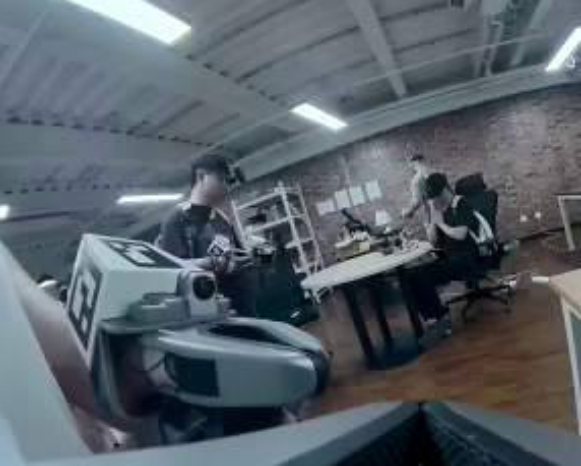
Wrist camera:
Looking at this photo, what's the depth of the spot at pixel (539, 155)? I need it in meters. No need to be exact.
3.28 m or so.
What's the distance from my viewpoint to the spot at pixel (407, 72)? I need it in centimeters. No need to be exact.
About 353 cm.
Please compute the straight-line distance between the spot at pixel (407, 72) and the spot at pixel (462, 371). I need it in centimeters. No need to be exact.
Estimated: 360 cm.
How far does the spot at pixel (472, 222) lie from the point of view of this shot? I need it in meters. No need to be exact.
2.05 m, roughly.
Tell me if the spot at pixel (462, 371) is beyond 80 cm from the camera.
yep
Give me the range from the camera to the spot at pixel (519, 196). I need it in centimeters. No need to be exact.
Maybe 350 cm.
